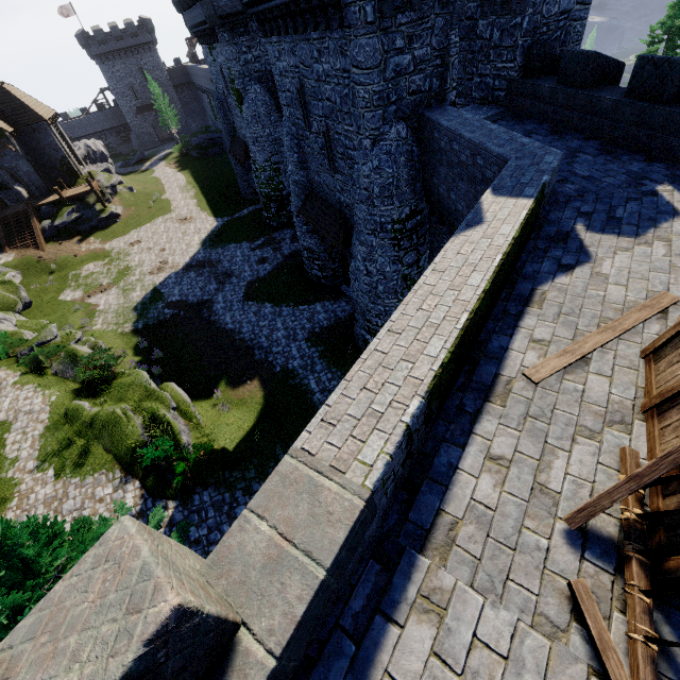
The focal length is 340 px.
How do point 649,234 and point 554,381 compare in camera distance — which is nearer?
point 554,381

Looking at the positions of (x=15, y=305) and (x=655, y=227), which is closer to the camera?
(x=655, y=227)

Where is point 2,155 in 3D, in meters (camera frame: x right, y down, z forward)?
(-32.77, -17.91, 33.03)

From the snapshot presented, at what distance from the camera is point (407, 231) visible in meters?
13.9

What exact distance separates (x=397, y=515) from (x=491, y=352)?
2.86 metres

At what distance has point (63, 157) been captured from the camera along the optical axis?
37.2 metres

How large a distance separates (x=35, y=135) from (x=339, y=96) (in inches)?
1612

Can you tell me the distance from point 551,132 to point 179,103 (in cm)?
7454

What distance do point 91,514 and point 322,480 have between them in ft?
45.0

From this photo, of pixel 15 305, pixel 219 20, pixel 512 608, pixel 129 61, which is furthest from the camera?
pixel 129 61

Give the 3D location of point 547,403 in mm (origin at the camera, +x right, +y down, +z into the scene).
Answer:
(2768, 843, 4531)

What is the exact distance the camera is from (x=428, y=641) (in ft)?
10.2

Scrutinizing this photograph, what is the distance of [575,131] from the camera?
1091 cm

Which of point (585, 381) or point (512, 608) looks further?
point (585, 381)

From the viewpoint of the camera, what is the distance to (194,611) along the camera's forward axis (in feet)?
6.74

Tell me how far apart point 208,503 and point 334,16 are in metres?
17.2

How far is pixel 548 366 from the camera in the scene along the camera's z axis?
16.0 feet

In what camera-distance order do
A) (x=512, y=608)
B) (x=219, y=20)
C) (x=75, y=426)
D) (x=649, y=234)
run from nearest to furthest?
(x=512, y=608)
(x=649, y=234)
(x=75, y=426)
(x=219, y=20)

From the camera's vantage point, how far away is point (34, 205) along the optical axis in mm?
34219

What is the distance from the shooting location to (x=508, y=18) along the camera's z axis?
12195 mm

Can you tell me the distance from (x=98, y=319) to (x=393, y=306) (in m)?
22.0

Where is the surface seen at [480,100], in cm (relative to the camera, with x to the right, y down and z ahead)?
(606, -1031, 1463)

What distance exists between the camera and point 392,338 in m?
4.45
